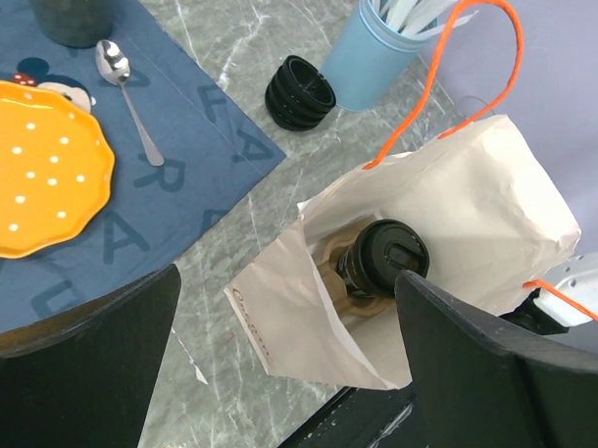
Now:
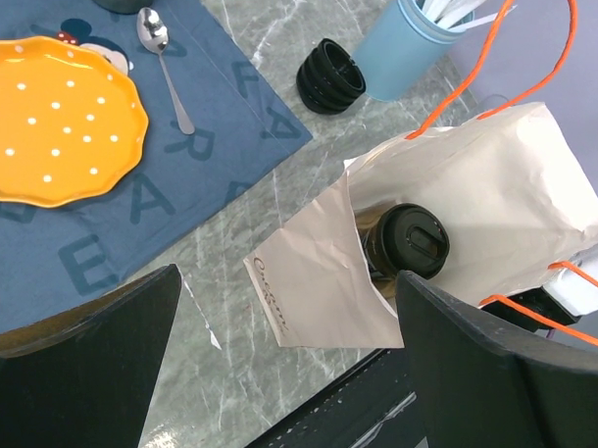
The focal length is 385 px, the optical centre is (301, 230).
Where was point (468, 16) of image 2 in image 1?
[432, 22]
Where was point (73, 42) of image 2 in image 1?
[30, 83]
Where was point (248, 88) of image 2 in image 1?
[216, 112]
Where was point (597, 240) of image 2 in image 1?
[571, 252]
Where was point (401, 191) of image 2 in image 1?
[378, 206]
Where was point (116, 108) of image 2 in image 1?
[80, 147]
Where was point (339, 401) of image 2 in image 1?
[333, 424]
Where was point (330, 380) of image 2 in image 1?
[322, 403]
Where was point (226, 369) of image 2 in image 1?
[215, 403]
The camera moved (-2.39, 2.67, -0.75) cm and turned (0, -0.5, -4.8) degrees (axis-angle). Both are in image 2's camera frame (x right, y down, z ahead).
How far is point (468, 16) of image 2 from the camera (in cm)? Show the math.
In image 1: (432, 22)
Lens distortion: small
With the camera's turn undone = (432, 22) rotated by (0, 0.5, 4.8) degrees = (453, 33)
Shift in y = 33 - 16 = 17 px
Pixels from centre = 33 - 230 = -197 px
Depth = (focal length * move down - pixels from centre * move ahead) / shift = (385 * 2.67 - (-197) * (-0.75)) / 17 = (1027.95 - 147.75) / 17 = 880.2 / 17 = 51.8 cm
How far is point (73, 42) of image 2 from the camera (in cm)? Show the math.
In image 1: (30, 83)
Lens distortion: small
With the camera's turn undone = (30, 83) rotated by (0, 0.5, 4.8) degrees = (48, 62)
Shift in x = 48 - 73 = -25 px
Pixels from centre = 48 - 301 = -253 px
Depth = (focal length * move right - pixels from centre * move ahead) / shift = (385 * (-2.39) - (-253) * (-0.75)) / (-25) = (-920.15 - 189.75) / (-25) = -1109.9 / (-25) = 44.4 cm
